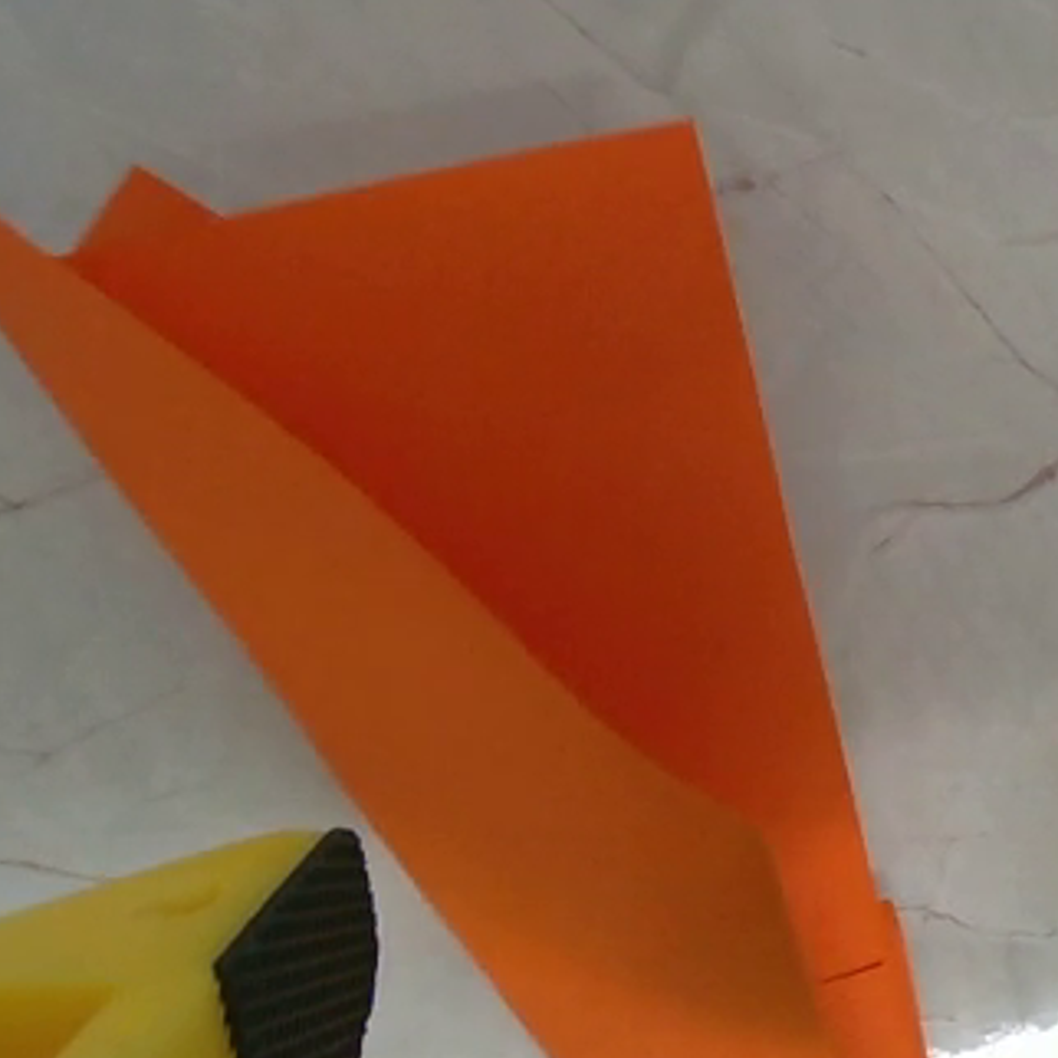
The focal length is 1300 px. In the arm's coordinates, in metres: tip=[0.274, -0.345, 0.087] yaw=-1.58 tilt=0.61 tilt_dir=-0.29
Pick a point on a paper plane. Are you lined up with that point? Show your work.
Paper plane: pixel (527, 606)
Spot straight below the gripper: (632, 774)
Offset right in the image ≈ -0.012 m
Offset up in the image ≈ 0.020 m
Image right, in the arm's axes = (cos(yaw), sin(yaw)) = (cos(-1.58), sin(-1.58)) = (-0.009, -1.000)
Image up, in the arm's axes = (-sin(yaw), cos(yaw)) = (1.000, -0.009)
Move = offset right * image right + offset up * image up = -0.012 * (-0.009, -1.000) + 0.020 * (1.000, -0.009) = (0.020, 0.012) m
Target = tip + move = (0.274, -0.345) + (0.020, 0.012) = (0.294, -0.333) m
Length of the move = sqrt(0.020^2 + 0.012^2) = 0.023 m
Lined up (within 0.02 m)? 0.023 >= 0.02, so no
